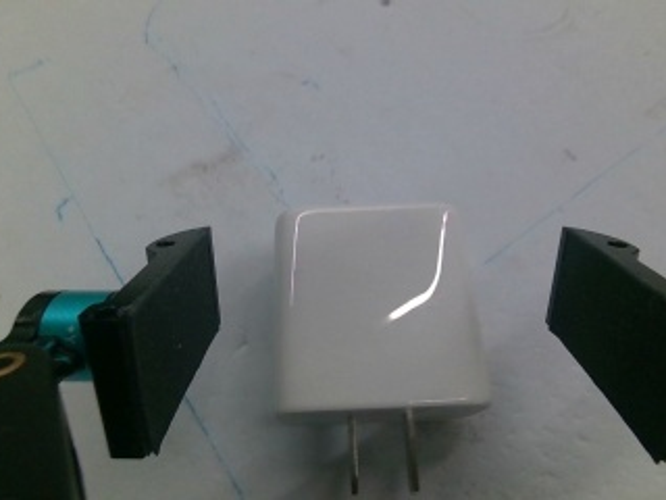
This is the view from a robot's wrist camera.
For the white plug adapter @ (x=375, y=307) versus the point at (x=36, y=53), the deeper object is the point at (x=36, y=53).
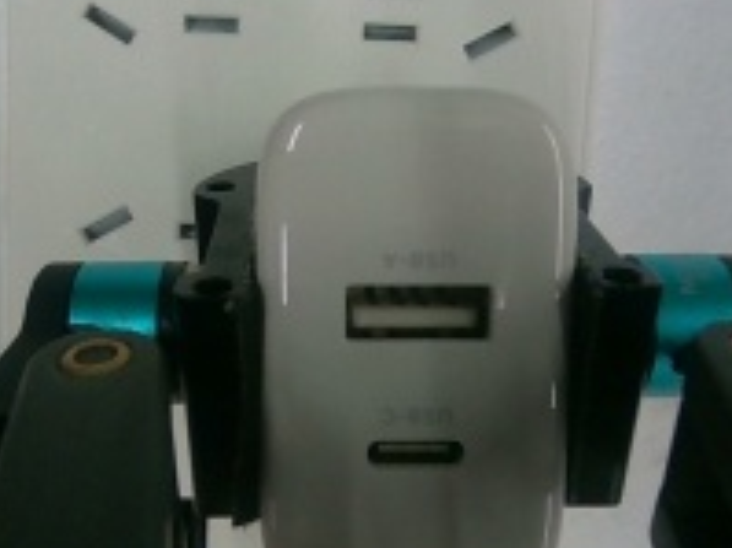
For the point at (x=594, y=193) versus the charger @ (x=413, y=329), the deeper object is the point at (x=594, y=193).
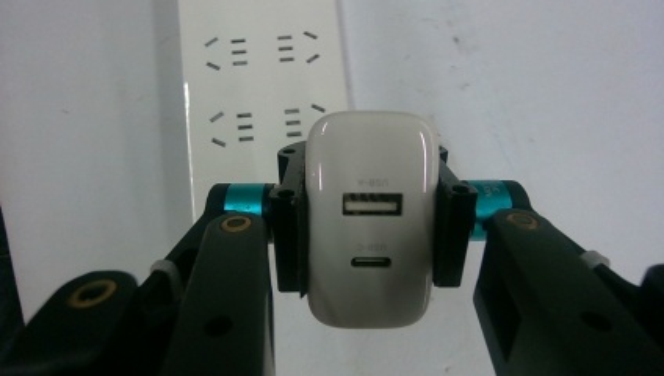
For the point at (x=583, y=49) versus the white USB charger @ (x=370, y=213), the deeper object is the point at (x=583, y=49).
